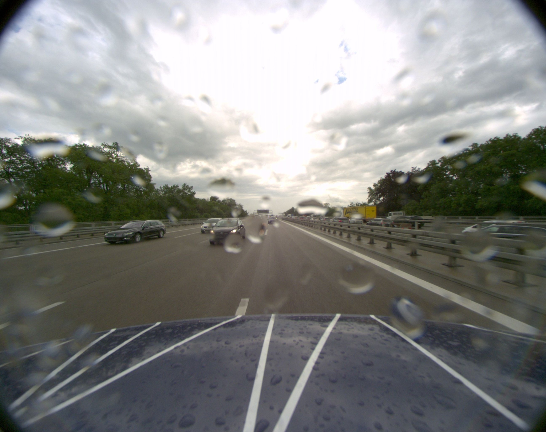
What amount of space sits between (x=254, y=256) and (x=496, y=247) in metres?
6.65

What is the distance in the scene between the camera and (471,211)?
128ft

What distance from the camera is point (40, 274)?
6120 millimetres

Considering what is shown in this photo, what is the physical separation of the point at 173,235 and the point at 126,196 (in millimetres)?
23767

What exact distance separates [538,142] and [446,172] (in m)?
19.6

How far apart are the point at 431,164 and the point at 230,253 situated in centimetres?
5943

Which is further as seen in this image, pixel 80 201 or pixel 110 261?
pixel 80 201

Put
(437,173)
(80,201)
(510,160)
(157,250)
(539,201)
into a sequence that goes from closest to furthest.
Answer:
(157,250) < (80,201) < (539,201) < (510,160) < (437,173)

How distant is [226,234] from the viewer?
10.5 meters

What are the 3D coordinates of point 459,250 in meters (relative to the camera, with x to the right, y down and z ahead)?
(7.70, 1.33, 7.96)

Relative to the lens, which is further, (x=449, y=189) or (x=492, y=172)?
(x=449, y=189)

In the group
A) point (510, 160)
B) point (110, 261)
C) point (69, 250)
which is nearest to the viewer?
point (110, 261)

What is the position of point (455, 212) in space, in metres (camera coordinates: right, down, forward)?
(38.30, -1.13, 40.37)

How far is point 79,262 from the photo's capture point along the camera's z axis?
767cm

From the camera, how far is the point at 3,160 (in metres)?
30.2

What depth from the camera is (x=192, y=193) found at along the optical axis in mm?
48749

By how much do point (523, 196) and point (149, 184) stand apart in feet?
228

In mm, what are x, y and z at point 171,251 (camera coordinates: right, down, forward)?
(-5233, 1686, 9809)

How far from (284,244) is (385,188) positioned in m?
66.2

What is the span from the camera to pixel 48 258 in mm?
8784

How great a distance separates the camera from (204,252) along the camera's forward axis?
353 inches

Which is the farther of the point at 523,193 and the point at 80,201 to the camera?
the point at 523,193

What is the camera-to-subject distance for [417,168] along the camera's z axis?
64.2 m
